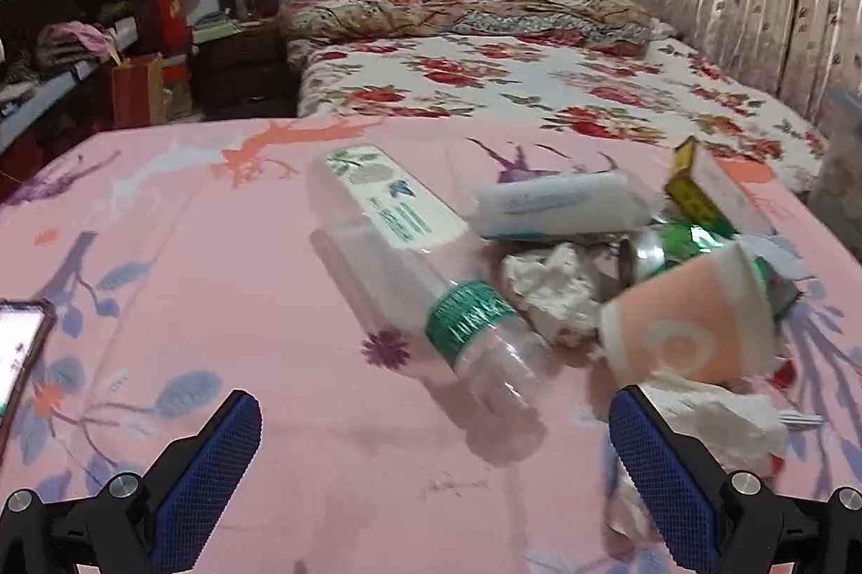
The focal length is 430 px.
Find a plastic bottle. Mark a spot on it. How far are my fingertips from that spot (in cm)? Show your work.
Where the fingertips would meet: pixel (437, 388), depth ≈ 13.1 cm
Plastic bottle: pixel (413, 253), depth ≈ 21.3 cm
Forward = object depth - fingertip depth = 21.3 - 13.1 = 8.2 cm
Right of the fingertips ≈ -1.2 cm
Down from the fingertips ≈ -4.6 cm
Distance = √(forward² + right² + down²) = √(8.2² + (-1.2)² + (-4.6)²) = 9.5 cm
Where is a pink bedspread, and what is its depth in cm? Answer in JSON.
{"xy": [408, 553], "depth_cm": 16.0}
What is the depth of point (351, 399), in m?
0.22
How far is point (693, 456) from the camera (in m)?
0.07
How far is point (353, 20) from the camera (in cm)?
118.1
